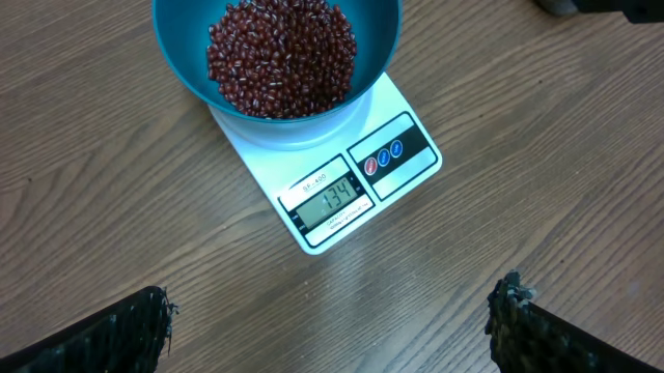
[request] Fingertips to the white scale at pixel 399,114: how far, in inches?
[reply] Around 9.4 inches, I'd say.
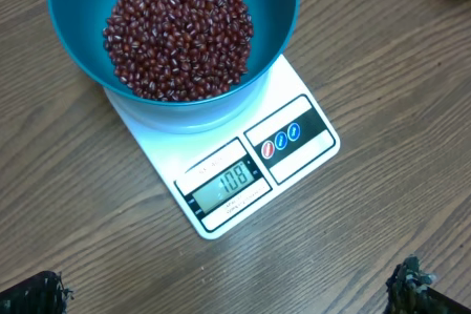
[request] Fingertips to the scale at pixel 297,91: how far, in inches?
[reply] Around 9.5 inches, I'd say.
